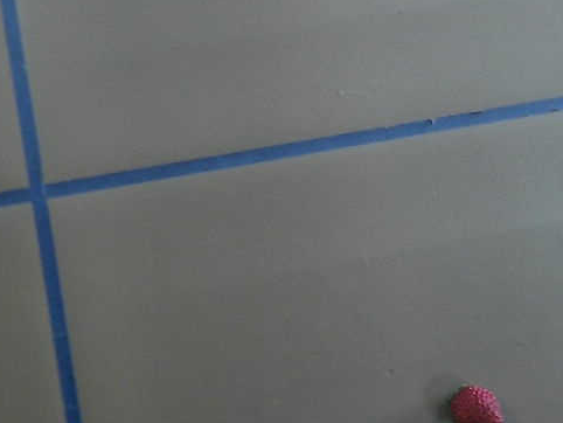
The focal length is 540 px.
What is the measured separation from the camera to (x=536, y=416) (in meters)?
0.367

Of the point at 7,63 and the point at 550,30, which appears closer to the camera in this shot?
the point at 7,63

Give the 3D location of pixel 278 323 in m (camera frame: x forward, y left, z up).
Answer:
(0.358, 0.002, -0.073)

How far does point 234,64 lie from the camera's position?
365 millimetres

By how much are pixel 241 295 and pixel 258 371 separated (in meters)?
0.051

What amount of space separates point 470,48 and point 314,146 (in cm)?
13.0

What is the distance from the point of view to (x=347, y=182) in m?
0.367

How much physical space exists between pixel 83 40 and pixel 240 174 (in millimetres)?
136

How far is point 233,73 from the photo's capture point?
365mm

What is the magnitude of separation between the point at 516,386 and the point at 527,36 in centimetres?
24.3

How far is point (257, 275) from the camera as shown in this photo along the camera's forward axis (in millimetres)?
358

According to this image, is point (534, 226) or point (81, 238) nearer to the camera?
point (81, 238)

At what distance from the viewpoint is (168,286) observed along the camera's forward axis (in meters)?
0.354

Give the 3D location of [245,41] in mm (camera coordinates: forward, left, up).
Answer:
(367, 24, 115)

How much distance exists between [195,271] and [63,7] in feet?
0.639

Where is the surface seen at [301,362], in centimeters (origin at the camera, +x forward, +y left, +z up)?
(35.7, -1.3, -10.0)

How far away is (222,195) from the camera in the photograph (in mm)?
360

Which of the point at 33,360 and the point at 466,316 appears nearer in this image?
the point at 33,360

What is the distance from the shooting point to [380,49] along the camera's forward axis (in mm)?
374

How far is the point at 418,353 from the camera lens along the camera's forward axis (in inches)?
14.32

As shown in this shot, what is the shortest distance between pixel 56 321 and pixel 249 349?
0.124m
